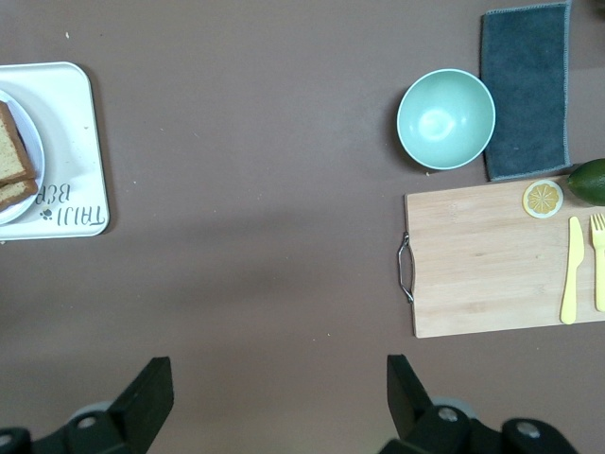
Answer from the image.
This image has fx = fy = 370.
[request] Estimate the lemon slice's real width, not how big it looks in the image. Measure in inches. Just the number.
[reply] 2.4
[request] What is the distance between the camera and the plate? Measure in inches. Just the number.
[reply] 22.0
